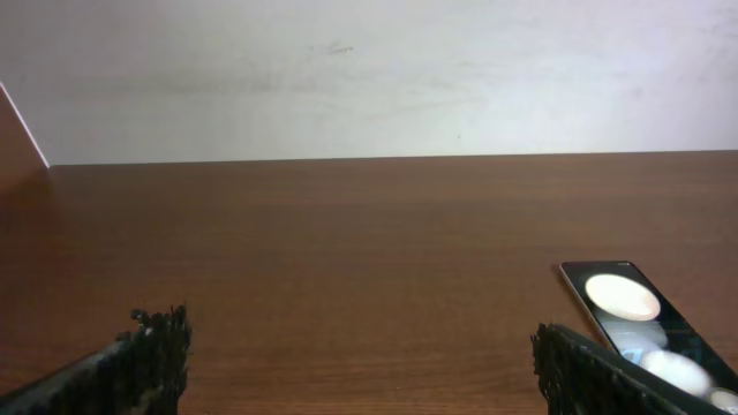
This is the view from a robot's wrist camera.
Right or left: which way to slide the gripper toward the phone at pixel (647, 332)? Right.
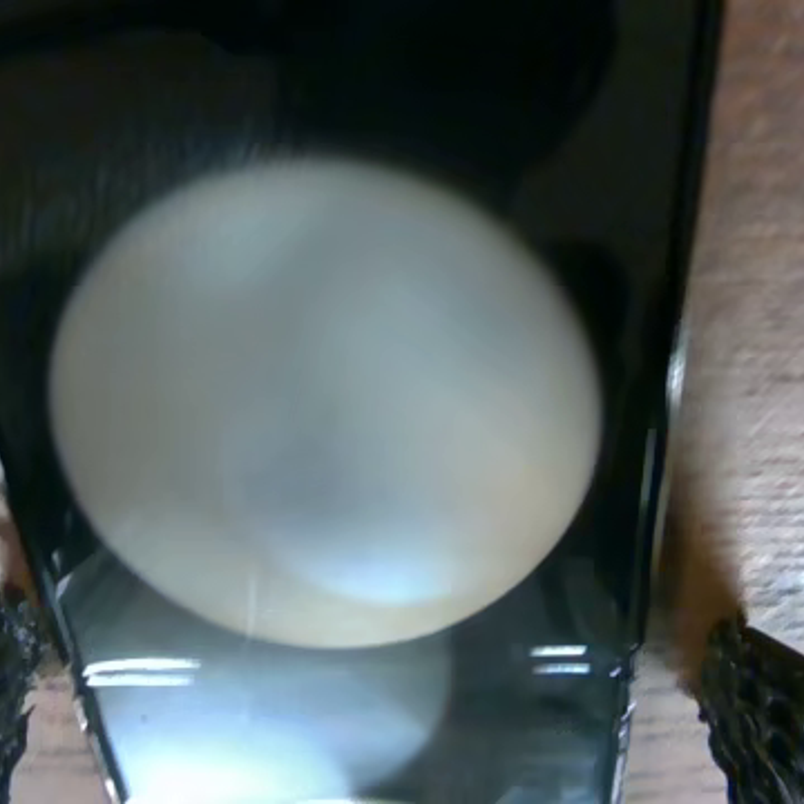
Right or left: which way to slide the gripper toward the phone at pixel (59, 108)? Left.
